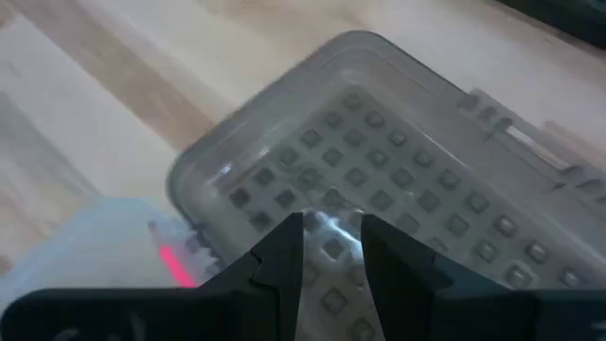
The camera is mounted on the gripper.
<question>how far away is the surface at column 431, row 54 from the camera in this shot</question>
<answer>201 mm</answer>
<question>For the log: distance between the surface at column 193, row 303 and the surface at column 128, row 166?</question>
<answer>163 mm</answer>
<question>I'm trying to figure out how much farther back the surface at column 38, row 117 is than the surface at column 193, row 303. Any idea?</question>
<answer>151 mm</answer>
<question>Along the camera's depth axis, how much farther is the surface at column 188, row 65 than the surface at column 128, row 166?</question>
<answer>28 mm</answer>
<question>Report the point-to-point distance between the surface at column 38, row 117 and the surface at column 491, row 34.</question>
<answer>297 mm</answer>
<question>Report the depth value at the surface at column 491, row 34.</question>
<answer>207 mm</answer>
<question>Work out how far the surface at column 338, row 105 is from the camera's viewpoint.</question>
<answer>177 mm</answer>
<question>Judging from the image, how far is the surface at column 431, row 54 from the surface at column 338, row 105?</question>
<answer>78 mm</answer>
